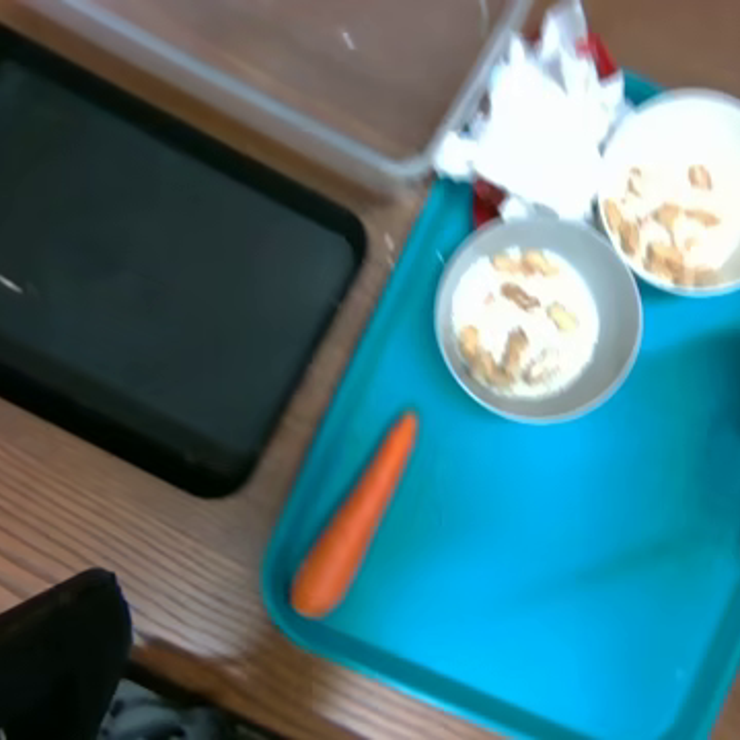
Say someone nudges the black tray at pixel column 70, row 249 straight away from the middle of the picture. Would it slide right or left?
left

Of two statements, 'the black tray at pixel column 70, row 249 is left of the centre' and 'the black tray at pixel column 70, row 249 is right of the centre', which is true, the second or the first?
the first

